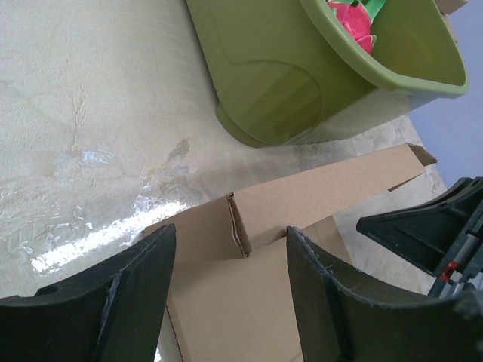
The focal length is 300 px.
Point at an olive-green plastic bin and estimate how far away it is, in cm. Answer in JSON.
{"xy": [296, 82], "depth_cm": 23.5}
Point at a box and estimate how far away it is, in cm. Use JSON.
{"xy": [230, 307], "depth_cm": 26.4}
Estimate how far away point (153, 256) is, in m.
0.11
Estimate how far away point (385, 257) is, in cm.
41.9
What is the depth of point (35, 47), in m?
0.24
